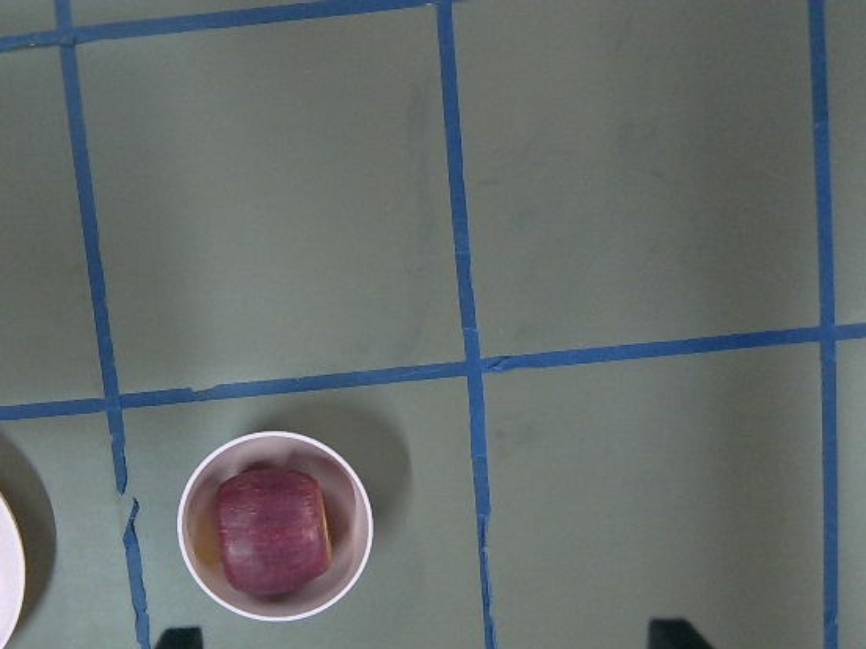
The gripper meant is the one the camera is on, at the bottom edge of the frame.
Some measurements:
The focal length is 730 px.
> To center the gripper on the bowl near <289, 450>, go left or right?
Left
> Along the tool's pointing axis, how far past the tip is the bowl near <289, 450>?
312 mm
